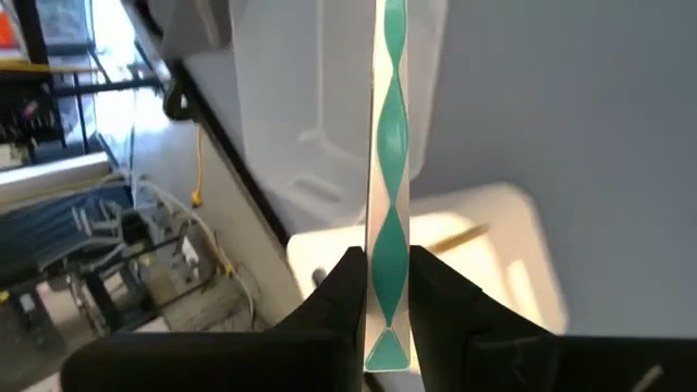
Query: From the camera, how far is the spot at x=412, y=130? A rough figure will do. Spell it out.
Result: Eleven inches
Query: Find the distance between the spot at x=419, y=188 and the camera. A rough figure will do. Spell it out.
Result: Twelve inches
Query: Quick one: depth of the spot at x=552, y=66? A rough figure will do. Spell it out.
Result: Eight inches
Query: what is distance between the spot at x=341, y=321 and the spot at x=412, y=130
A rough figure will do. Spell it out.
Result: Nine inches
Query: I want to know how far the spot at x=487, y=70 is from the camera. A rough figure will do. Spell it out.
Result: Nine inches
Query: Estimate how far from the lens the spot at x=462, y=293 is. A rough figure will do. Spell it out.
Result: Three inches
